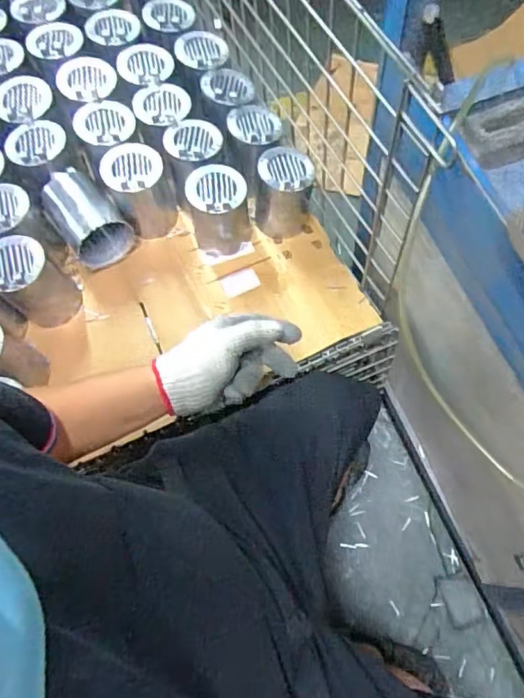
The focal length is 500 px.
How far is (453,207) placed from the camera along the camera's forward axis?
1.884 ft

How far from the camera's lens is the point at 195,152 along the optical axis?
78.3 cm

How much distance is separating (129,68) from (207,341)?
55.3cm

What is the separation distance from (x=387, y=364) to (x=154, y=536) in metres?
0.62

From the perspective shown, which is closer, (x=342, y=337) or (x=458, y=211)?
(x=458, y=211)

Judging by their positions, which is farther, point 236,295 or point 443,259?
point 236,295

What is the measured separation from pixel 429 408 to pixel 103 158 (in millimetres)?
735

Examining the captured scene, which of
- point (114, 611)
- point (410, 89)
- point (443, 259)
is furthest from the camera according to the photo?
point (443, 259)

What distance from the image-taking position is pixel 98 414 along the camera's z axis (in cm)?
55.8

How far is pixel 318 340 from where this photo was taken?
2.532 feet

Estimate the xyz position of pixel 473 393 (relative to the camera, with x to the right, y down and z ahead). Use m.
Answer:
(0.318, 0.067, 0.712)

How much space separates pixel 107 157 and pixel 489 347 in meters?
0.61

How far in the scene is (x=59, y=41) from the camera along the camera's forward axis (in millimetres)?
870

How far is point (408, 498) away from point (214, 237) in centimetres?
74.6

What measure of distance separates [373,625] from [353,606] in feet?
0.19

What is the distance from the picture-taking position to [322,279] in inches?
32.70

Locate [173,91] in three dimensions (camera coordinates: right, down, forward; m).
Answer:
(-0.132, -0.402, 0.849)

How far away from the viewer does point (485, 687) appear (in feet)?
3.19

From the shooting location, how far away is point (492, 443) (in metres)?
0.68

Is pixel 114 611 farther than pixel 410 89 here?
No

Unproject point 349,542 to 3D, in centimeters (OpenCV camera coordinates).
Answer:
(20.5, 45.2, 111.4)

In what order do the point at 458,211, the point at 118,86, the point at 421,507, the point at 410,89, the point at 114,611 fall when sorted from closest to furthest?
the point at 114,611
the point at 410,89
the point at 458,211
the point at 118,86
the point at 421,507

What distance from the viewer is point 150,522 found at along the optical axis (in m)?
0.40
